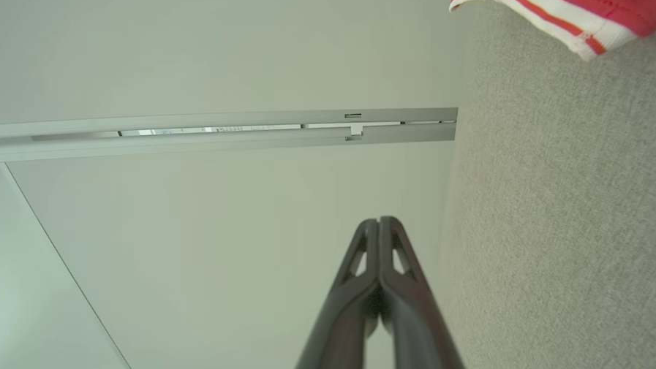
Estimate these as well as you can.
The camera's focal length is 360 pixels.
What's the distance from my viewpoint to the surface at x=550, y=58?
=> ~8.2 in.
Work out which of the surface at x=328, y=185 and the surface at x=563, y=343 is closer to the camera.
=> The surface at x=563, y=343.
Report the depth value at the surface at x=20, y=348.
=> ~43.1 in.
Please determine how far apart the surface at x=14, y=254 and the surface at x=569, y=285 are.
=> ~45.5 in.
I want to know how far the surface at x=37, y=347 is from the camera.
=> ~43.0 in.
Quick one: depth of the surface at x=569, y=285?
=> ~7.5 in.
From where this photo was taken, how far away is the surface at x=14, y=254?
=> ~36.2 in.
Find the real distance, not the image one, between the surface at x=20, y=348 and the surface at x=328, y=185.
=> ~41.6 in.
